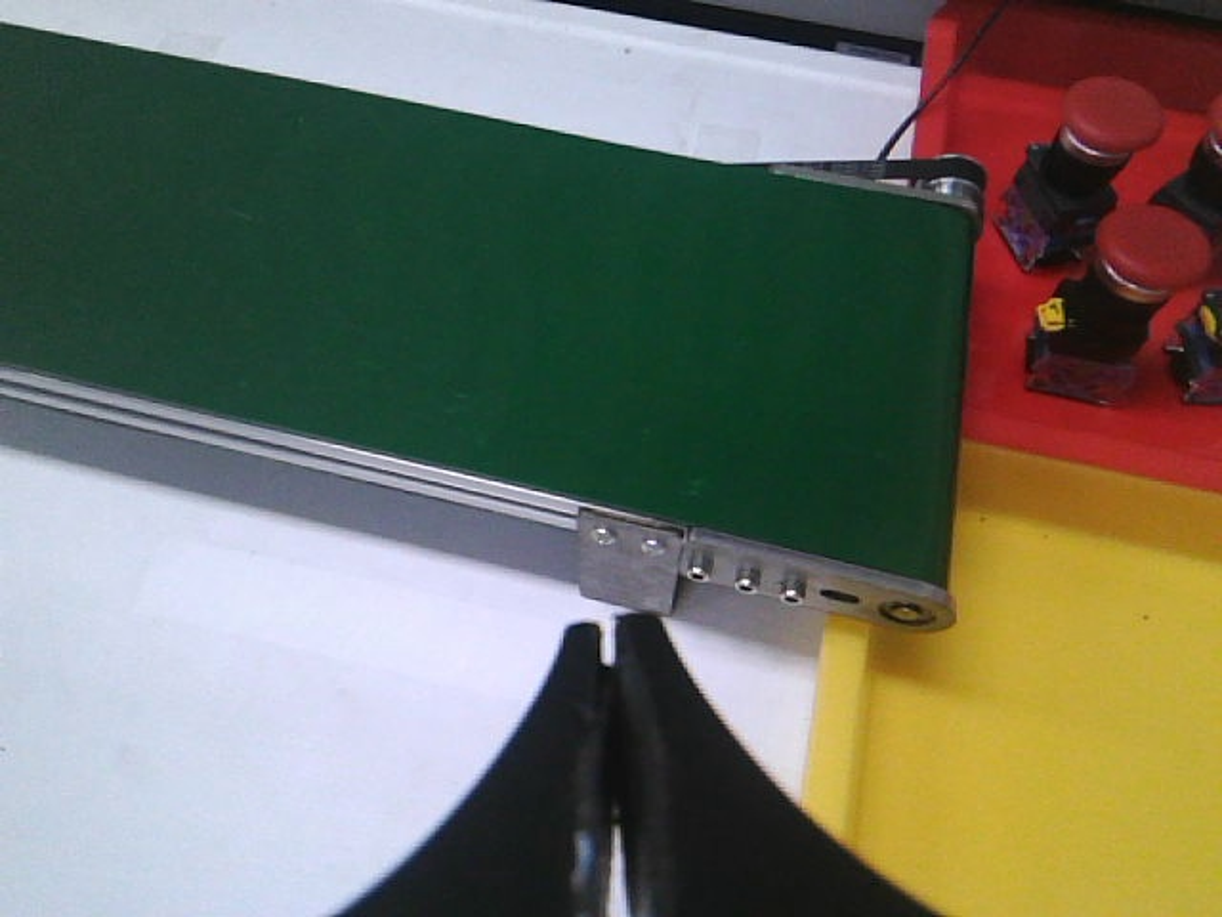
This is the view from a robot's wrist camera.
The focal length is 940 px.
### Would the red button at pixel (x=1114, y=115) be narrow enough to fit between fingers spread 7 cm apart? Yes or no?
yes

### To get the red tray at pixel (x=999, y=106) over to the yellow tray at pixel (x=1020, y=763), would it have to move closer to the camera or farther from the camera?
closer

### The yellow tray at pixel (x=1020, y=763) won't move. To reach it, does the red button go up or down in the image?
down

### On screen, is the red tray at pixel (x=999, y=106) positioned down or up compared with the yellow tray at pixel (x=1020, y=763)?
up

